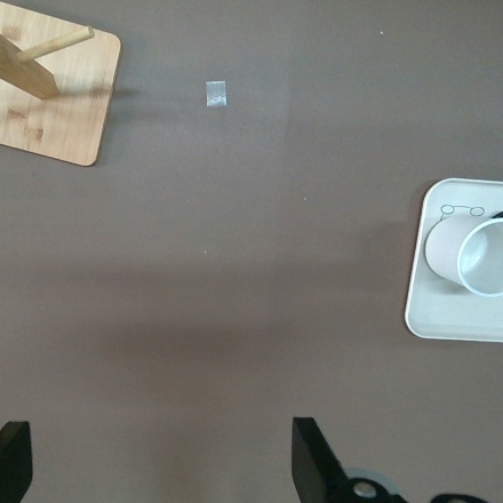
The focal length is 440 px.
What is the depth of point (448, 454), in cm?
65.6
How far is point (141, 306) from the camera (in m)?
0.600
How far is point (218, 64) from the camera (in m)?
0.543
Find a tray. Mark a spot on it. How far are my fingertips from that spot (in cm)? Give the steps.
Where the fingertips would meet: pixel (164, 429), depth ≈ 16.4 cm
Tray: pixel (441, 311), depth ≈ 61.0 cm
Forward = object depth − fingertip depth = 61.0 − 16.4 = 44.6 cm
Right of the fingertips ≈ 35.6 cm
Down from the fingertips ≈ 0.6 cm
Total distance = √(forward² + right² + down²) = √(44.6² + 35.6² + 0.6²) = 57.1 cm
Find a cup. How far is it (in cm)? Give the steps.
Location: (484, 254)
Edge pixels: (482, 217), (482, 295)
Size in the image = 295 − 217 = 78 px
Actual size ≈ 9.8 cm
Distance from the camera = focal length × actual size / size in the image = 440 × 9.8 / 78 = 55.3 cm
